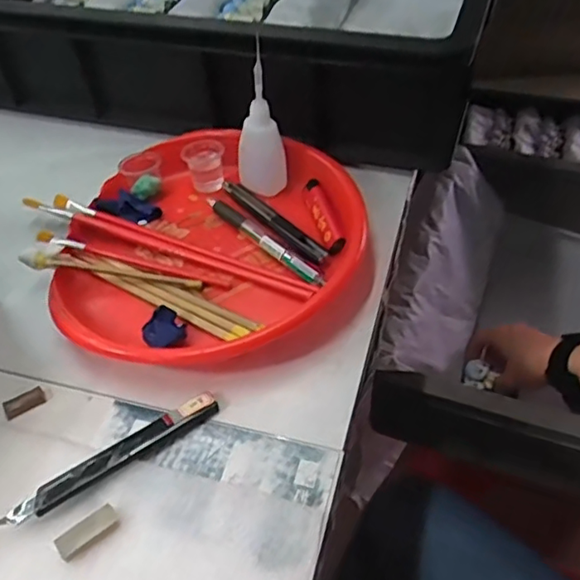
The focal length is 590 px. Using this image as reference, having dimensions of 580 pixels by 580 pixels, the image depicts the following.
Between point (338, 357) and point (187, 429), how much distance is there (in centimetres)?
11.2

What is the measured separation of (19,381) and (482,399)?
38.9cm

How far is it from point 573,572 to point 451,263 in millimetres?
479

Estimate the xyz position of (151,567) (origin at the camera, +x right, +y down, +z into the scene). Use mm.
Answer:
(-76, 152, 324)

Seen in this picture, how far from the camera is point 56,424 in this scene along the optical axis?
1.287 ft

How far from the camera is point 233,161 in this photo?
1.771 ft

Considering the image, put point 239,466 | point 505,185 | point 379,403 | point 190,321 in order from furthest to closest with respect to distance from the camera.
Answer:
point 505,185, point 379,403, point 190,321, point 239,466

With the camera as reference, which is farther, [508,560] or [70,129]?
[70,129]

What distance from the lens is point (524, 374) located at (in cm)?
60.5

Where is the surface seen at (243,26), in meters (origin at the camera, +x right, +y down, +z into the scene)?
(-0.037, -0.208, 0.467)

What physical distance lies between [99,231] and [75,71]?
193mm

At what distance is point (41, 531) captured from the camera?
339 millimetres

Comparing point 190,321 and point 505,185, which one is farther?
point 505,185

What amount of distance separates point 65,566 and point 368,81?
397mm

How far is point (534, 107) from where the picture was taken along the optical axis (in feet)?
4.979

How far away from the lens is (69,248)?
0.474 meters

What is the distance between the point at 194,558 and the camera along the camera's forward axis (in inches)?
12.85

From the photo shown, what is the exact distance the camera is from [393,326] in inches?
23.66

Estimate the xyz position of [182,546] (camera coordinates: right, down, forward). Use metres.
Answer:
(-0.060, 0.143, 0.330)

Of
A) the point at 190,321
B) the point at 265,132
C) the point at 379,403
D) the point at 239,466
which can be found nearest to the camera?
the point at 239,466

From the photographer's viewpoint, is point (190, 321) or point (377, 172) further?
point (377, 172)

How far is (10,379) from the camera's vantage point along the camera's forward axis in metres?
0.419

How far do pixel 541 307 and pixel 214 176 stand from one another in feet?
1.719
